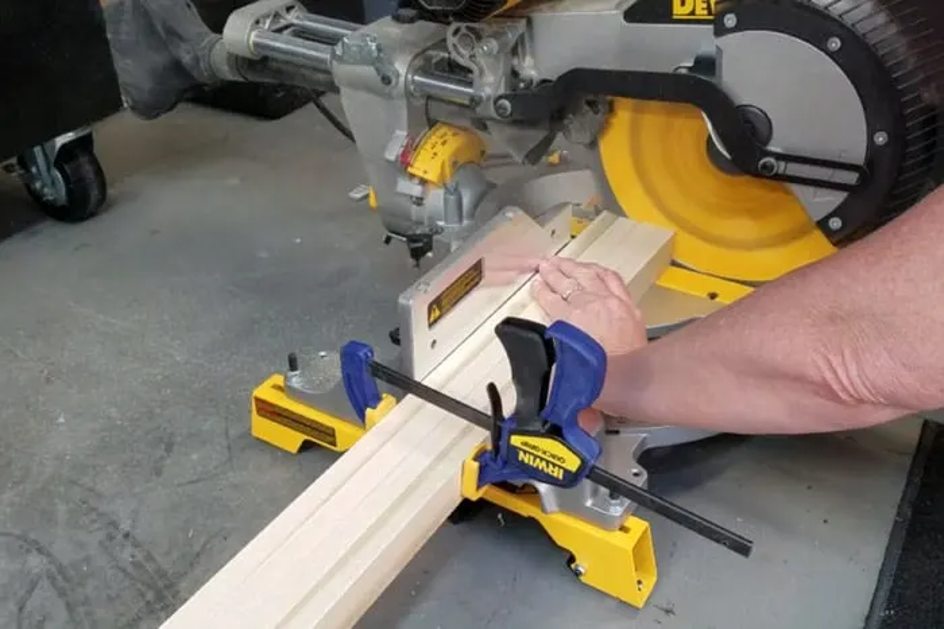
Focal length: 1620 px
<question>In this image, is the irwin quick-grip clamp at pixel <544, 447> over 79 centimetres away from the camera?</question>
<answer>Yes.</answer>
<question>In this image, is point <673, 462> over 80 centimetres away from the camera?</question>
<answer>Yes.</answer>
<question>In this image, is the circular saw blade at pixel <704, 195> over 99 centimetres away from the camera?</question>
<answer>Yes.</answer>
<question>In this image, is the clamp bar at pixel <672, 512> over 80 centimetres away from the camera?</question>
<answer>Yes.</answer>
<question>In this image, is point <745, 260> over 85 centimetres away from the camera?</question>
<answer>Yes.</answer>
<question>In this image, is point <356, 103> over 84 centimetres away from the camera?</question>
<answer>Yes.</answer>
